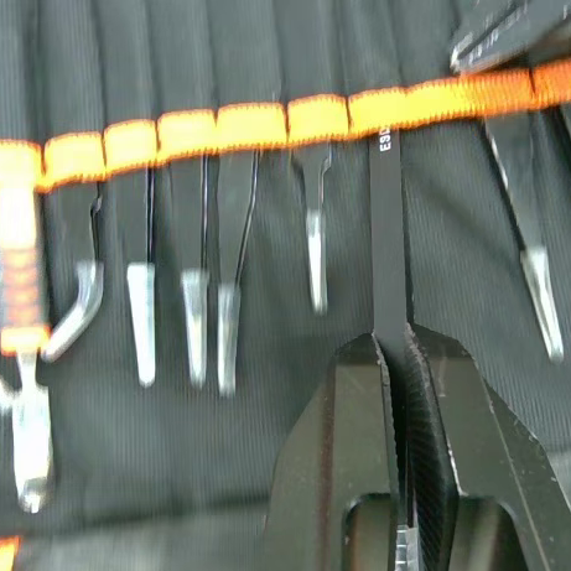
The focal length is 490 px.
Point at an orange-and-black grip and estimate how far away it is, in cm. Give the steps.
Position in the image: (19, 265)
Edges: (12, 188), (25, 352)
Size in the image = sqrt((25 - 12)**2 + (352 - 188)**2) = 165 px
Real size ~ 4.0 cm
Distance = focal length * real size / size in the image = 490 * 4.0 / 165 = 11.9 cm
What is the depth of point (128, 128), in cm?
12.2
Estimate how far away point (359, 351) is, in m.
0.085
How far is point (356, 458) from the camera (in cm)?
6.0
